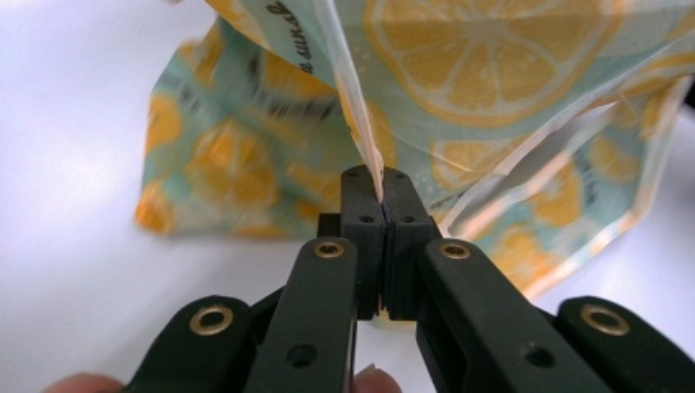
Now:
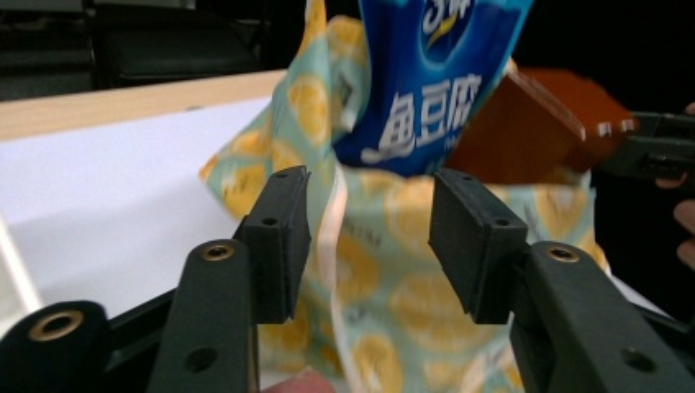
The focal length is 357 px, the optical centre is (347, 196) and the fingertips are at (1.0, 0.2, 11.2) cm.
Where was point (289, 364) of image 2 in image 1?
[249, 227]
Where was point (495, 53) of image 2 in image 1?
out of view
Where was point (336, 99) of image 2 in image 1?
out of view
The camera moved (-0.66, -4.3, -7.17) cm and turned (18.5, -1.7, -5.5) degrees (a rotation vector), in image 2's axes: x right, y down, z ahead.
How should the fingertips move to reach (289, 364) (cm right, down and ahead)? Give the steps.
Same point in image 1: (249, 227)
Lens distortion: small
Corrected for the turn = (249, 227) rotated by (-18.5, 1.7, 5.5) degrees = (244, 340)
Disparity in x = 244 - 289 = -45 px
Pixels from centre = 244 - 347 = -103 px
Depth = (focal length * move right - pixels from centre * move ahead) / disparity = (357 * (-0.66) - (-103) * (-7.17)) / (-45) = (-235.62 - 738.51) / (-45) = -974.13 / (-45) = 21.6 cm
Right of the camera = (x - centre x) * depth / focal length = (289 - 347) * 21.6 / 357 = -3.5 cm
Down from the camera = (y - centre y) * depth / focal length = (364 - 196) * 21.6 / 357 = 10.2 cm
From the fingertips = (right, down, depth) - fingertips = (-3.5, 10.2, 21.6) - (1.0, 0.2, 11.2) = (-4.5, 10.0, 10.4) cm
Between the fingers? no
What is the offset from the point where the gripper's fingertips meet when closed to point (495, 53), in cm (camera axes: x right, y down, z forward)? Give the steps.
Same point in image 1: out of view, so can't triangulate
Depth: about 24.9 cm
Right of the camera = (x - centre x) * depth / focal length = (495 - 347) * 24.9 / 357 = 10.3 cm
Down from the camera = (y - centre y) * depth / focal length = (53 - 196) * 24.9 / 357 = -10.0 cm
From the fingertips = (right, down, depth) - fingertips = (10.3, -10.0, 24.9) - (1.0, 0.2, 11.2) = (9.3, -10.2, 13.7) cm
Between the fingers? no
